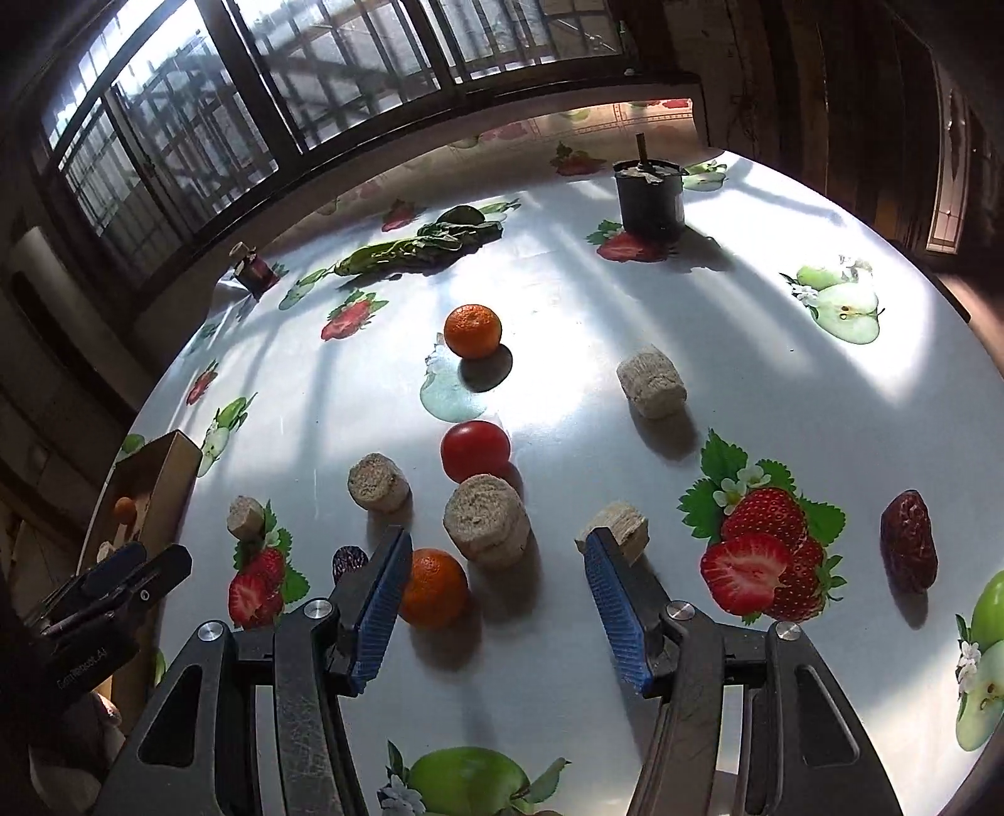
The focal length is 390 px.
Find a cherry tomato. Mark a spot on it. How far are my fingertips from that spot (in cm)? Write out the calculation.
Where the fingertips would meet: pixel (499, 539), depth ≈ 12.9 cm
Cherry tomato: pixel (475, 450), depth ≈ 16.8 cm
Forward = object depth - fingertip depth = 16.8 - 12.9 = 3.9 cm
Right of the fingertips ≈ -1.0 cm
Down from the fingertips ≈ -2.9 cm
Straight-line distance = sqrt(forward^2 + right^2 + down^2) = sqrt(3.9^2 + (-1.0)^2 + (-2.9)^2) = 5.0 cm
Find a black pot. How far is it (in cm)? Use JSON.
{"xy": [650, 198], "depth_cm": 24.5}
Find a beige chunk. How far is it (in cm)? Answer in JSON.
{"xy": [487, 521], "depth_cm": 13.9}
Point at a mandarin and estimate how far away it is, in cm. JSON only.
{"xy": [435, 587], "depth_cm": 13.4}
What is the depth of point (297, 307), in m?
0.412
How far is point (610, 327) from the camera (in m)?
0.222
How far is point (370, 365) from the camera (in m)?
0.273
